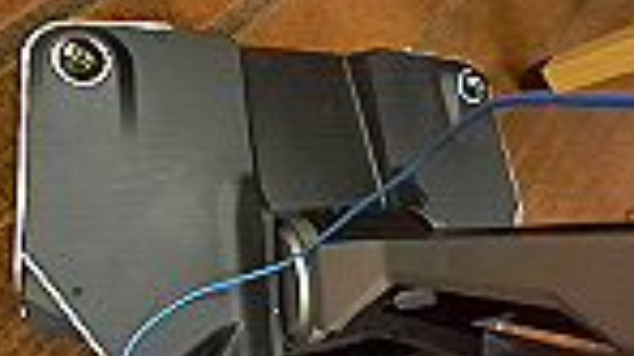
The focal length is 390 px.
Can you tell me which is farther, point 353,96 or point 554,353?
point 353,96

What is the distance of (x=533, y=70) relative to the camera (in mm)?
1130

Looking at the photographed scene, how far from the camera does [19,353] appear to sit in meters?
0.577

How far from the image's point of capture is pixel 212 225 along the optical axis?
0.400 meters

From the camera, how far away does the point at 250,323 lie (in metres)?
0.382

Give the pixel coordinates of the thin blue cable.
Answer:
(391,182)

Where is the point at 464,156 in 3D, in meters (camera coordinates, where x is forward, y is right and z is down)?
(0.600, 0.224, -0.032)

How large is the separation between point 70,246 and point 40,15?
50.8cm

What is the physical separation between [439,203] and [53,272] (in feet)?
1.534

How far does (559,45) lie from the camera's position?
1.281m

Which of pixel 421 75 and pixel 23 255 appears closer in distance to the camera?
pixel 23 255

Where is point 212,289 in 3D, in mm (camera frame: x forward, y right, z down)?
(378, -103, 110)

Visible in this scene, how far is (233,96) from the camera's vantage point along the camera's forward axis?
1.457 feet

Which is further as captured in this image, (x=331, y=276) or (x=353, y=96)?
(x=353, y=96)

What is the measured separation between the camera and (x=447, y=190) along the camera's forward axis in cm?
57.2

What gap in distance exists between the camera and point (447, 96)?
0.606 meters

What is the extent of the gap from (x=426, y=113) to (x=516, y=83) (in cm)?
69.4

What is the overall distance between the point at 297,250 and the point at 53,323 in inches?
9.20
